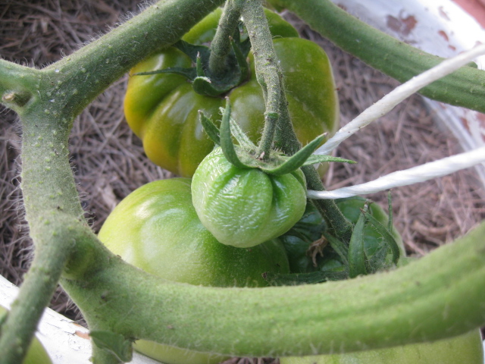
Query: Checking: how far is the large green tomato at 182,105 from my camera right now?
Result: From where the picture was taken, the large green tomato at 182,105 is about 10.5 inches away.
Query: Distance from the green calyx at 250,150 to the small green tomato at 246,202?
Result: The straight-line distance between the small green tomato at 246,202 and the green calyx at 250,150 is 0.6 inches.
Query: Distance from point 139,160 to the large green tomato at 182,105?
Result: From the large green tomato at 182,105 to point 139,160 it is 3.6 inches.
